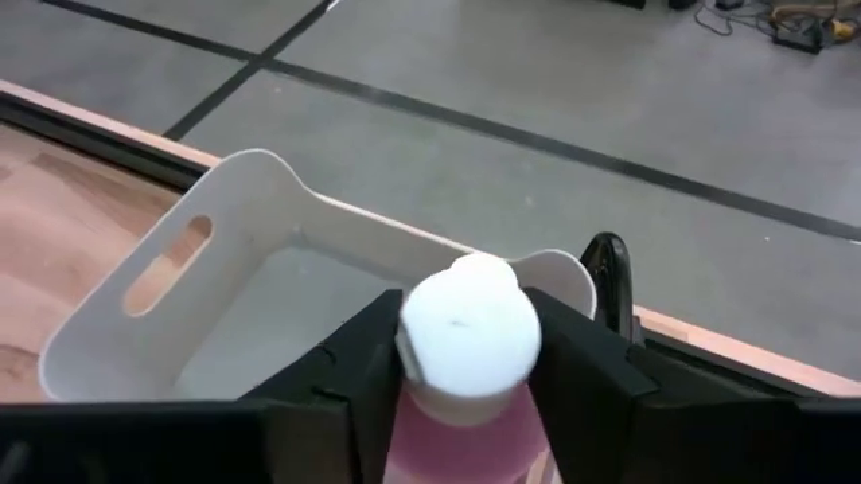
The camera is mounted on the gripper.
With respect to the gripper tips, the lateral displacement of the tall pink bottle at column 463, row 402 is 0.004 meters left.
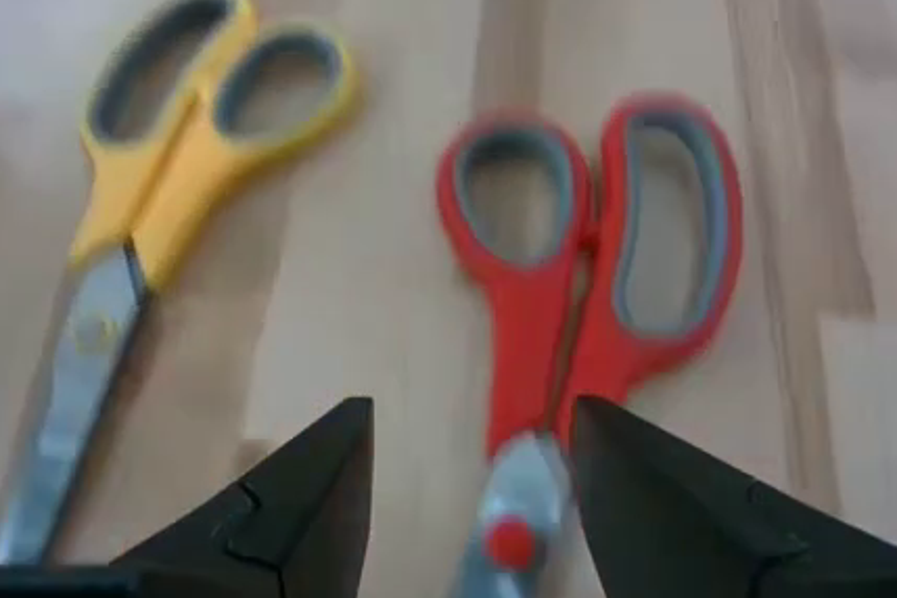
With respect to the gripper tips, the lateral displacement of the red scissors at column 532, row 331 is 0.016 meters right.
